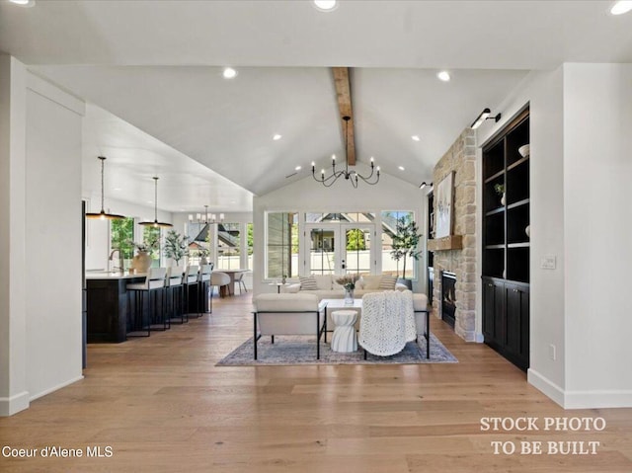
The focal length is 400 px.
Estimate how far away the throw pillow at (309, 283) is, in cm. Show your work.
Opposite edges: (299, 282), (316, 283)
Physical span ≈ 31.3 cm
Apparent span = √((316 − 299)² + (283 − 282)²) = 17 px
Depth = focal length × physical span / apparent span = 400 × 31.3 / 17 = 736.5 cm
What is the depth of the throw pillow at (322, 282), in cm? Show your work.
Opposite edges: (311, 276), (332, 276)
Physical span ≈ 39.1 cm
Apparent span = 332 − 311 = 21 px
Depth = focal length × physical span / apparent span = 400 × 39.1 / 21 = 744.8 cm
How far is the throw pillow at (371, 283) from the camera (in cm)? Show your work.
Opposite edges: (362, 279), (380, 279)
Physical span ≈ 35.2 cm
Apparent span = 380 − 362 = 18 px
Depth = focal length × physical span / apparent span = 400 × 35.2 / 18 = 782.2 cm
